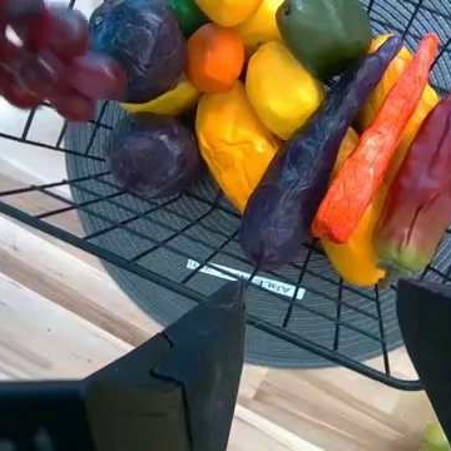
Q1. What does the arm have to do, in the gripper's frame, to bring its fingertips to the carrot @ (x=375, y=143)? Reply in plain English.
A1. It needs 0.044 meters right, 0.016 meters up and 0.152 meters forward.

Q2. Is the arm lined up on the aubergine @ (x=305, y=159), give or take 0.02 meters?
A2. Yes

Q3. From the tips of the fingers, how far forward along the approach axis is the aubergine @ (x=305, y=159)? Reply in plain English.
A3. Looks like 0.142 meters.

